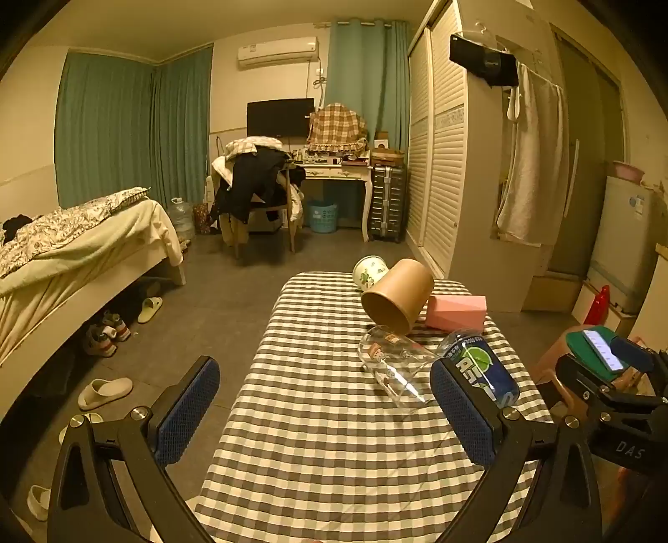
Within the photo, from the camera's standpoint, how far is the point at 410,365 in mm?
254

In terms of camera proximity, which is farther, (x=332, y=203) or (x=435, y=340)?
(x=332, y=203)

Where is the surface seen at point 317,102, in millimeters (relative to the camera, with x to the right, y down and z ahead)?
(-71, -1916, 2201)

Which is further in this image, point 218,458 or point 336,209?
point 336,209

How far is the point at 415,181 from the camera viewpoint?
6.889 ft

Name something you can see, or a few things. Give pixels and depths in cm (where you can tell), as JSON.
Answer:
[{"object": "checked table", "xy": [317, 417], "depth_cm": 24.8}, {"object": "pink faceted cup", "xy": [457, 311], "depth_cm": 35.2}, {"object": "lime label", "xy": [483, 365], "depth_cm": 22.4}, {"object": "white printed cup", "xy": [370, 272], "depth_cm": 44.9}, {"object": "bed", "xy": [62, 259]}, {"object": "clear glass", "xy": [395, 366]}]

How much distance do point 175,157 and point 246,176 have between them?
2.145m

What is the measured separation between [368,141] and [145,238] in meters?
2.202

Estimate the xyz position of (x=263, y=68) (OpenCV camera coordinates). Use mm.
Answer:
(-682, -2425, 2046)

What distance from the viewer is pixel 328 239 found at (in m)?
2.422

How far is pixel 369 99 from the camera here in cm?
210.5

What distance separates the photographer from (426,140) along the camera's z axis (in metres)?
1.706

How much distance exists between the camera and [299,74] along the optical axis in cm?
205.6

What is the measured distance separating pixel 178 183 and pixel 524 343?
151.23 inches

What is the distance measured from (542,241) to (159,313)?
224.9 cm

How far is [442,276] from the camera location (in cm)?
141.9

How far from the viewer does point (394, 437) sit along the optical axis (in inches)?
8.80
